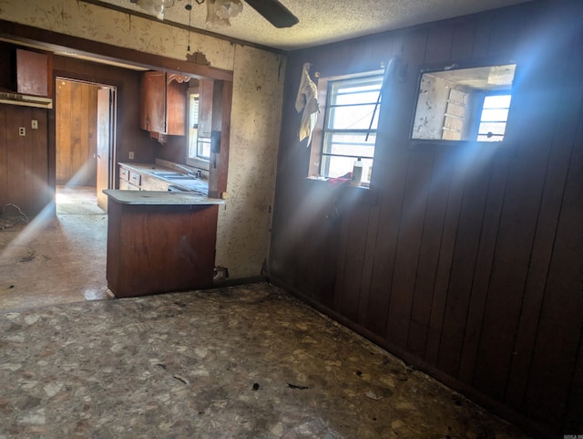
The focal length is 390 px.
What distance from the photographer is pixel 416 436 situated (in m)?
1.95

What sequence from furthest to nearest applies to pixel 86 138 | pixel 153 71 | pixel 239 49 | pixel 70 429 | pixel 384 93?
pixel 86 138 → pixel 153 71 → pixel 239 49 → pixel 384 93 → pixel 70 429

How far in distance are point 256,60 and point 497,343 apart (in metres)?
2.93

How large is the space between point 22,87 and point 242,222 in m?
3.68

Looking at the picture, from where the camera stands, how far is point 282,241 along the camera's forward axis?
3.85m

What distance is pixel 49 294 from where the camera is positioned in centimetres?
319

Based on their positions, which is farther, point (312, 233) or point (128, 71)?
point (128, 71)

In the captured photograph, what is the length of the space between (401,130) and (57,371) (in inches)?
102

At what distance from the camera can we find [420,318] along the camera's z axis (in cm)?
258

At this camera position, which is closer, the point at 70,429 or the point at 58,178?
the point at 70,429

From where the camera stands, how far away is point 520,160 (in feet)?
6.79

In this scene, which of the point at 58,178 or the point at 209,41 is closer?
the point at 209,41

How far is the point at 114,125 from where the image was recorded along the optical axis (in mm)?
6457

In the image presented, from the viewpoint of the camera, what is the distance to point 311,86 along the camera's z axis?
3.30 meters

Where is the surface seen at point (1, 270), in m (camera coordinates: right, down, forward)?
(-2.72, 0.48, 3.63)

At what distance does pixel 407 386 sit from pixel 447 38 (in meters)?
2.16

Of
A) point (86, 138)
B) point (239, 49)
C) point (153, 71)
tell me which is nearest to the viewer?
point (239, 49)

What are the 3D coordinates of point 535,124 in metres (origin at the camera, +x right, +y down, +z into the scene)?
(1.27, -0.49, 2.02)

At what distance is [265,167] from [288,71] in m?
0.93

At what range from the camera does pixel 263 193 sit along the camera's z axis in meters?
3.85

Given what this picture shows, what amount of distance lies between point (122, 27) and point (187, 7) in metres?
0.59

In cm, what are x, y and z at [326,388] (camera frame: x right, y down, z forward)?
(21, 99, 228)

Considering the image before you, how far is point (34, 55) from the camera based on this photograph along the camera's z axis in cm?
502
